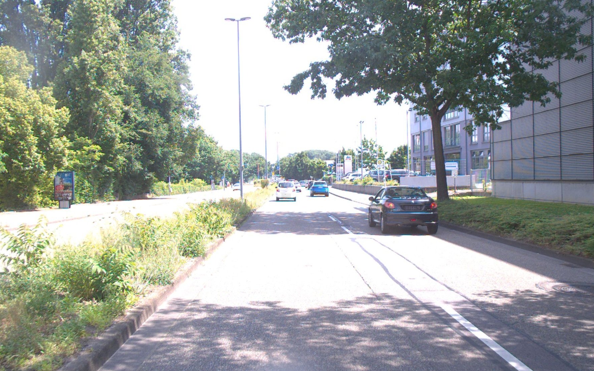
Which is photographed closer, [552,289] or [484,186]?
[552,289]

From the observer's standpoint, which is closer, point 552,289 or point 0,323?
point 0,323

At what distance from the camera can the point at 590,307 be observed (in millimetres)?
6591

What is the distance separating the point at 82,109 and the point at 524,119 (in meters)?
31.7

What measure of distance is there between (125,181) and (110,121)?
302 inches

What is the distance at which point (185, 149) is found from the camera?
58979mm

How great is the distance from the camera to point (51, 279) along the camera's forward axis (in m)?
6.77

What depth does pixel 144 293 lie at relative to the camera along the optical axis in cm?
660

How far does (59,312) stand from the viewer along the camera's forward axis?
544cm

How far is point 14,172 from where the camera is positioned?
3190 cm

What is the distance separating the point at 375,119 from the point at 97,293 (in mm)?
49344

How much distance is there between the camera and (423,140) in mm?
75941

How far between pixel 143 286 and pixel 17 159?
26.9m

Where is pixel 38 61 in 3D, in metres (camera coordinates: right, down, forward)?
(-22.18, -10.14, 46.50)

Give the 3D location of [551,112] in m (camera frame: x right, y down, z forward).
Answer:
(12.60, -3.47, 26.64)

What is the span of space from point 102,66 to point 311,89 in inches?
1048

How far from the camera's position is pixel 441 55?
20.3 m

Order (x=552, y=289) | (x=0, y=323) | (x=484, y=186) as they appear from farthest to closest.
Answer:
1. (x=484, y=186)
2. (x=552, y=289)
3. (x=0, y=323)

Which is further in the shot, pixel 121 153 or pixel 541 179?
pixel 121 153

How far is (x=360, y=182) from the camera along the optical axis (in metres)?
64.8

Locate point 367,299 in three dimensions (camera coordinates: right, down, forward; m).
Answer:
(0.93, 1.44, 7.19)

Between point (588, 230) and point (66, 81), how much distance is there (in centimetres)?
4206

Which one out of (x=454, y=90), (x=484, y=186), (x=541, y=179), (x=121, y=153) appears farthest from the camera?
(x=121, y=153)
